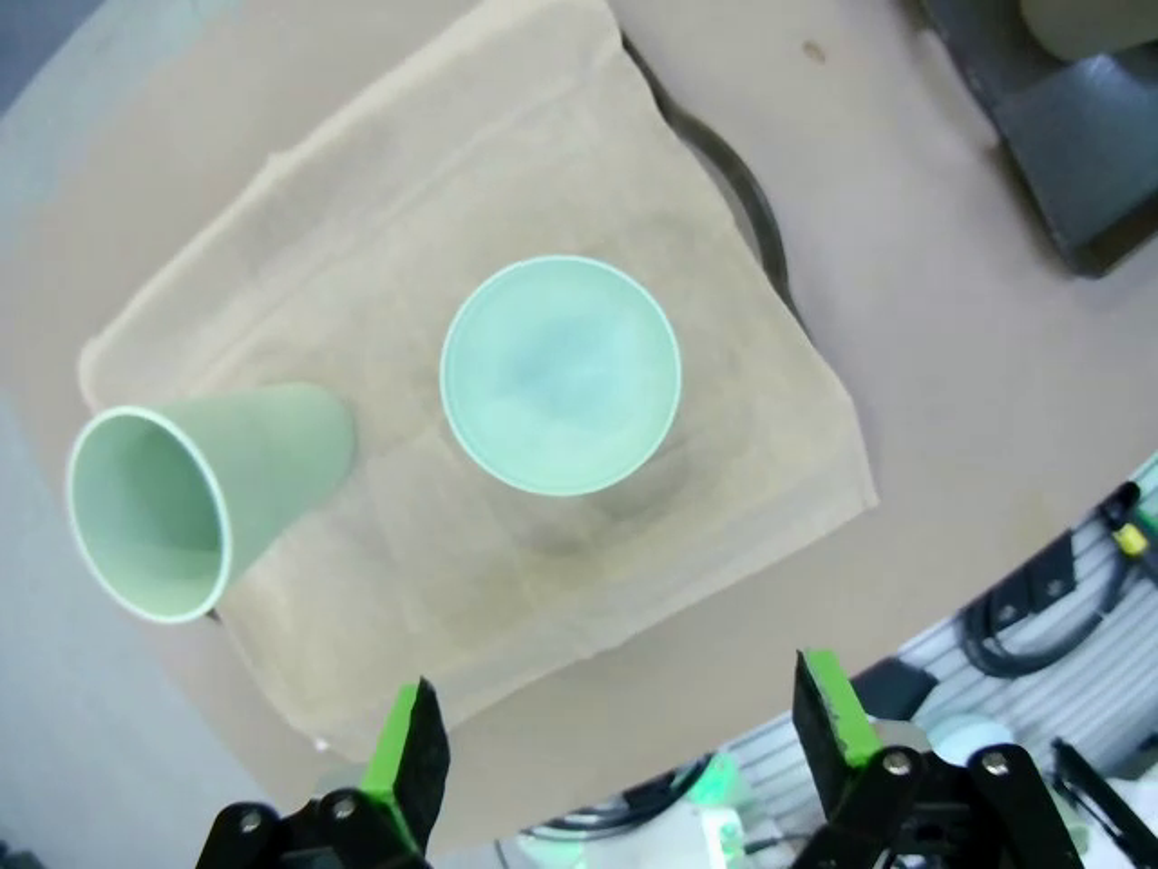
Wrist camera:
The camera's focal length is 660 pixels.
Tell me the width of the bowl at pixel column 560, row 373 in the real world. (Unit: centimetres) 11.4 centimetres, roughly.
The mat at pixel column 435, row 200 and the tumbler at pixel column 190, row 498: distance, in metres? Straight line: 0.205 metres.
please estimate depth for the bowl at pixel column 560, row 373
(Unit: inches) Maybe 13.3 inches.
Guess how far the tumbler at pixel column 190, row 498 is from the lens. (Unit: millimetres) About 297 millimetres.
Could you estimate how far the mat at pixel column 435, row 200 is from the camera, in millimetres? 337 millimetres from the camera.
